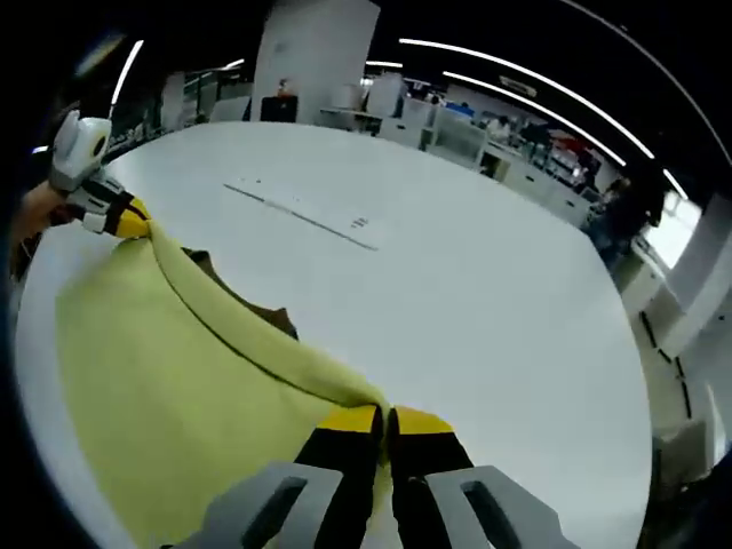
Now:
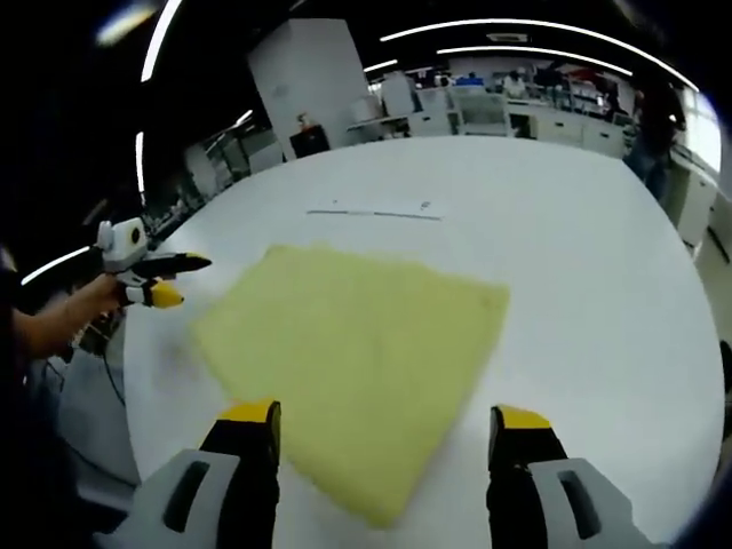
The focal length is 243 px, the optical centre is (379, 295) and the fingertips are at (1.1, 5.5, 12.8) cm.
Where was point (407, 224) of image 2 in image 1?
[323, 242]
